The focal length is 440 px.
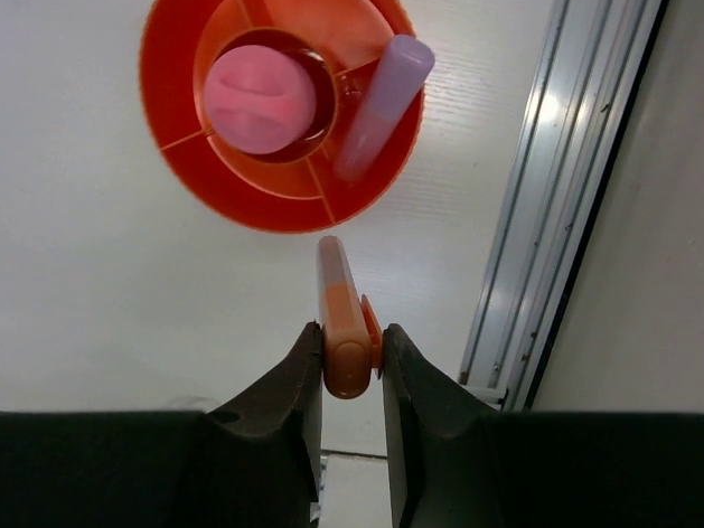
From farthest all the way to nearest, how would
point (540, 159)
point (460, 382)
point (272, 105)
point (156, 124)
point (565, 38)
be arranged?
point (460, 382) → point (540, 159) → point (565, 38) → point (156, 124) → point (272, 105)

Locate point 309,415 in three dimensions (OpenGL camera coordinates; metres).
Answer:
(-0.007, -0.026, -0.075)

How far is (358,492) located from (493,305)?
24.6 cm

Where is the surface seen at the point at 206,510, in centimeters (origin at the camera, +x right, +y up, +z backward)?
(-1.1, -1.9, -3.3)

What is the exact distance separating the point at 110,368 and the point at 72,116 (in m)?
0.225

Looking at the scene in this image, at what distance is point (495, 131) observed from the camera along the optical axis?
321 mm

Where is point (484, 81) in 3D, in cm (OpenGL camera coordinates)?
(9.4, 12.9, -30.9)

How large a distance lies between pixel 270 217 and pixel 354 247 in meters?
0.108

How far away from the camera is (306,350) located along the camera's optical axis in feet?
0.377

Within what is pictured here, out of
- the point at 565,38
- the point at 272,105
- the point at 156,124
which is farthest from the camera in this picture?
the point at 565,38

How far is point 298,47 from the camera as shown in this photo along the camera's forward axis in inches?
7.80

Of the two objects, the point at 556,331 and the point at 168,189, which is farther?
the point at 556,331

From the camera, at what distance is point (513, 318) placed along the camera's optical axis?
0.394 metres

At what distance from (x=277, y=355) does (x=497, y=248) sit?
21.7 centimetres

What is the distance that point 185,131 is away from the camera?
0.258 m

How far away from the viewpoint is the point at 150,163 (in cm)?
34.0

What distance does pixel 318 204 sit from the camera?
10.71 inches

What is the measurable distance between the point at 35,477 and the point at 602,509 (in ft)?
0.131

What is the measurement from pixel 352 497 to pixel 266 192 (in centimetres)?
34.5

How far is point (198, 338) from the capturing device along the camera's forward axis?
0.398m

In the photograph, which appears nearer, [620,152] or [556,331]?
[620,152]

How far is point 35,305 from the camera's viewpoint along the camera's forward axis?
1.283 ft

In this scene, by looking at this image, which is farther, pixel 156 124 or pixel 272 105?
pixel 156 124
